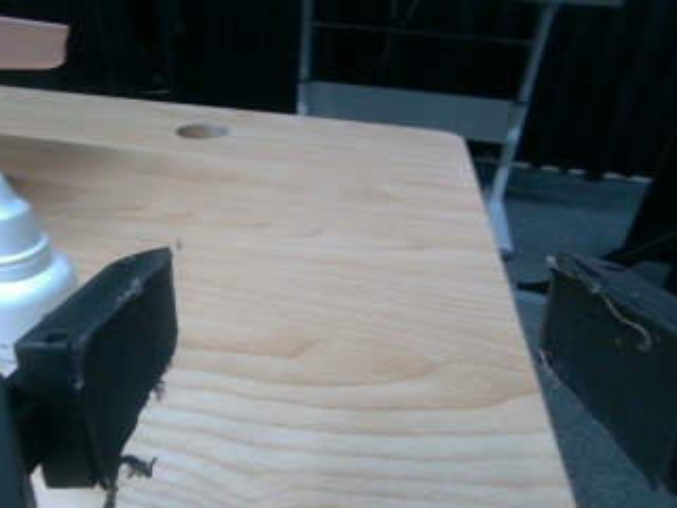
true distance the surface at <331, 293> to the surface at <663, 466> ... 17.1 cm
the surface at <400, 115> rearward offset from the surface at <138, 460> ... 129.0 cm
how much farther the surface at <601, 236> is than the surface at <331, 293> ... 125.9 cm
